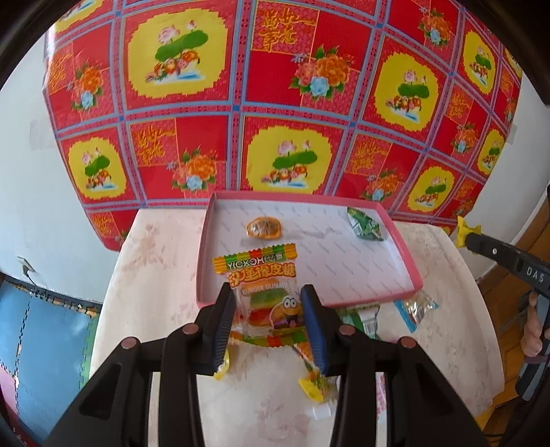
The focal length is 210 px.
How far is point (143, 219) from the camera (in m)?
0.281
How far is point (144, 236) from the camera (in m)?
0.258
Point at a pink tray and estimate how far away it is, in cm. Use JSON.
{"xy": [406, 271], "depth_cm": 25.6}
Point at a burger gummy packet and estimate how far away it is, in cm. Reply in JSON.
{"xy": [266, 292], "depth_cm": 11.2}
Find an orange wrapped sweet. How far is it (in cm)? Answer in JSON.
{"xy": [263, 228], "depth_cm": 27.0}
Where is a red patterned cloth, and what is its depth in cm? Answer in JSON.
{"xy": [275, 102], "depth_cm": 20.9}
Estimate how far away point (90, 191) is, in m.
0.255
